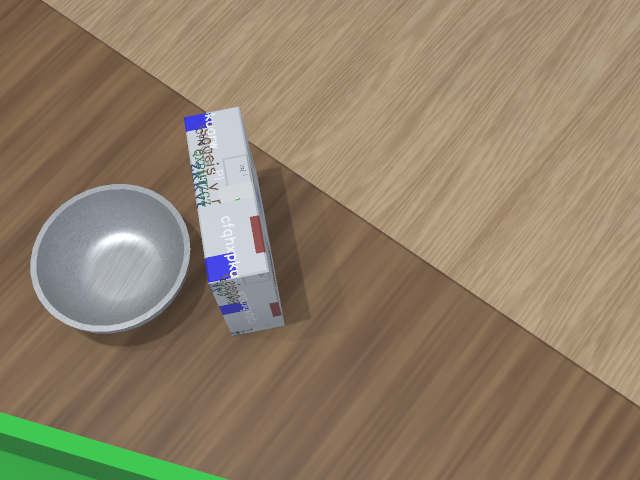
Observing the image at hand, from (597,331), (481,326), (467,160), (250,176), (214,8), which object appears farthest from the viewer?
(214,8)

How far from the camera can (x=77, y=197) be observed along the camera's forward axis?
0.475 metres

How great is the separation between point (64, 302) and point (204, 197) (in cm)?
10.3

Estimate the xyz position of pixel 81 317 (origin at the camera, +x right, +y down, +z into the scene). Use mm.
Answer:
(-119, 39, 463)

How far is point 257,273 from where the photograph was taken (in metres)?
0.403

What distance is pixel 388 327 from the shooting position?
0.464 meters

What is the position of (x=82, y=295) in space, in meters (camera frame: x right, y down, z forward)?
(-0.122, 0.029, 0.476)

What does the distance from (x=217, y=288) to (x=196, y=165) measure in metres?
0.060

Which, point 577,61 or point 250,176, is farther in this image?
point 577,61

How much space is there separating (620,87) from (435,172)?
28.4 cm

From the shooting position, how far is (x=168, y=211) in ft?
1.546

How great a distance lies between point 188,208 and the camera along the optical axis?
0.499 m

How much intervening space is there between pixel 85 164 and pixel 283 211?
0.381ft

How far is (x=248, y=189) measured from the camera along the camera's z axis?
1.378 ft

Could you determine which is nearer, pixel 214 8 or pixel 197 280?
pixel 197 280

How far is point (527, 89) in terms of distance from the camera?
1262 millimetres

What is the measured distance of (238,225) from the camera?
0.413 meters
